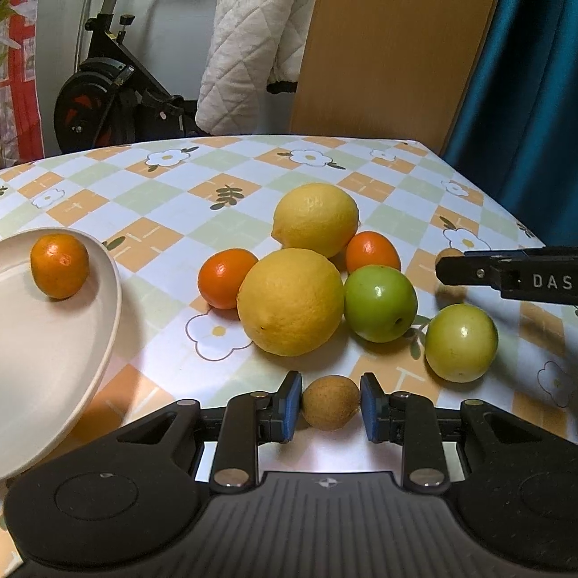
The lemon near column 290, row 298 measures 5.9 centimeters across.
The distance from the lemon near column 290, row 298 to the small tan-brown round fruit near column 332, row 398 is 5.3 centimeters.
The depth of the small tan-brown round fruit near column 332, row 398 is 13.6 centimeters.
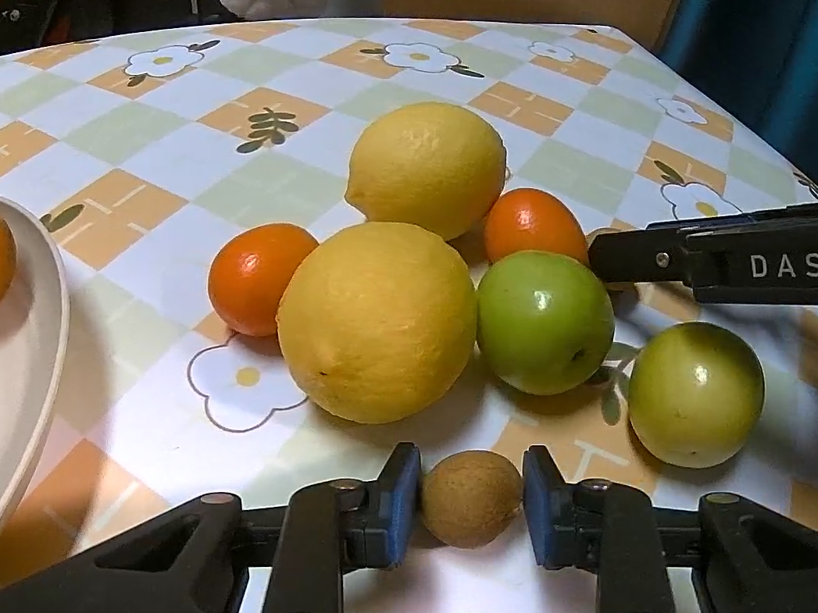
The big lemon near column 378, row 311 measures 5.7 centimeters across.
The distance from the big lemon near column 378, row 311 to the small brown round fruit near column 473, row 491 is 5.2 centimeters.
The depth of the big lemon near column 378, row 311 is 15.0 centimeters.
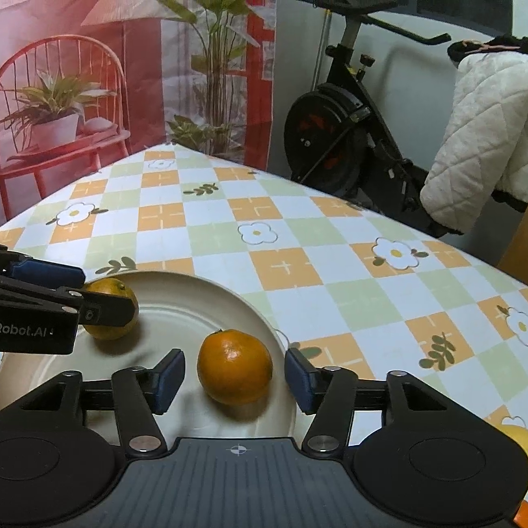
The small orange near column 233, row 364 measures 4.2 centimeters across.
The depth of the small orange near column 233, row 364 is 15.7 centimeters.
